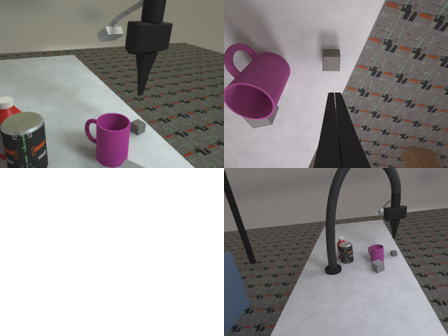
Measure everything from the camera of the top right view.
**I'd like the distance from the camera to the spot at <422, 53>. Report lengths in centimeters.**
120.8 cm

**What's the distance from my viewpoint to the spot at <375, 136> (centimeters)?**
192.5 cm

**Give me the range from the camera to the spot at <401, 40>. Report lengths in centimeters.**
112.7 cm

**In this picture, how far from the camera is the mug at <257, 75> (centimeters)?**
18.3 cm

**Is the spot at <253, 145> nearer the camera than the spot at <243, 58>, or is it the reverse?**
the spot at <243, 58>

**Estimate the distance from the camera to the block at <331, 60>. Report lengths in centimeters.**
21.8 cm

